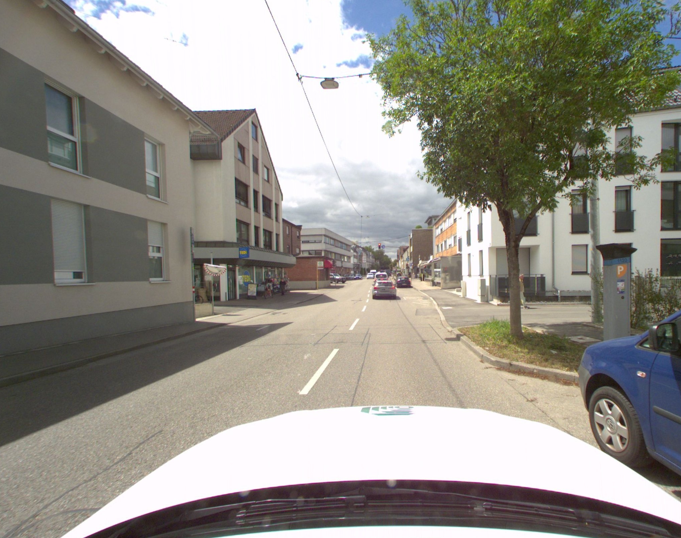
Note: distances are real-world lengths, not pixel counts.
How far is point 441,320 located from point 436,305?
672 cm

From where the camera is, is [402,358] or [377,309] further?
[377,309]

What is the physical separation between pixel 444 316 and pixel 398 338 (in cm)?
516

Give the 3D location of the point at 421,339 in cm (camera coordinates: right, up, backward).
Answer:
(211, -182, -825)

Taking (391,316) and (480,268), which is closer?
(391,316)

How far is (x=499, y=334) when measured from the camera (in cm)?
718

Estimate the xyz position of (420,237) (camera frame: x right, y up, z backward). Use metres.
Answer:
(17.72, 7.03, -70.53)

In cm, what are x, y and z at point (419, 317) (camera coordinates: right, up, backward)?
(320, -197, -1290)

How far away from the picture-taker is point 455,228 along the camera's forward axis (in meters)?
37.5

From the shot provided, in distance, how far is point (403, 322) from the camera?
1173 centimetres

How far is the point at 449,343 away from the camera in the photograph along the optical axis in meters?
7.55

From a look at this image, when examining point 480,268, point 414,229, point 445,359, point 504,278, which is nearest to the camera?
point 445,359

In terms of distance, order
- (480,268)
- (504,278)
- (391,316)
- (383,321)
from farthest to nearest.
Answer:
(480,268) > (504,278) > (391,316) > (383,321)

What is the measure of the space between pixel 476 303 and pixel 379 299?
7.88 m

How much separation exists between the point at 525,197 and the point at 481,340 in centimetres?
336

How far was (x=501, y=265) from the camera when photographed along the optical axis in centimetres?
1813

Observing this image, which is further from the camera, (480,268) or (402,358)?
(480,268)

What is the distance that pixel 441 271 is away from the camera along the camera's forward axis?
108 feet

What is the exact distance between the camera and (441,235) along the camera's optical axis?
48088 mm

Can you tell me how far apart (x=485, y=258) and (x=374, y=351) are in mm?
14163

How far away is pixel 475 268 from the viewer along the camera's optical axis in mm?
20651

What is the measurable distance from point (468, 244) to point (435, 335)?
1596 cm

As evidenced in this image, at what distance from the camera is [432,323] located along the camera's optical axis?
435 inches
